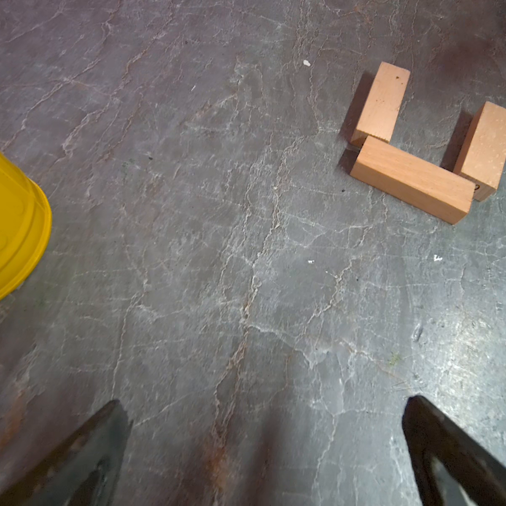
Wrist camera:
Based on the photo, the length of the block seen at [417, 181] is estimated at 7.6 centimeters.
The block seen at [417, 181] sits 18.6 centimeters from the camera.
